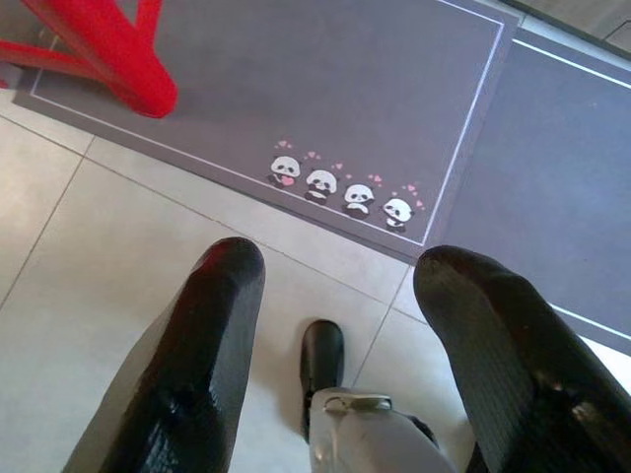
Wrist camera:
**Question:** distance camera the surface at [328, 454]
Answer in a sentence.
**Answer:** It's about 0.327m away.

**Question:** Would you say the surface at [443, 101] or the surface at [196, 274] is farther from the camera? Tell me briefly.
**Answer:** The surface at [443, 101].

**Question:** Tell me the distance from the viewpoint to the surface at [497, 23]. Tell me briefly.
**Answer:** Looks like 0.701m.

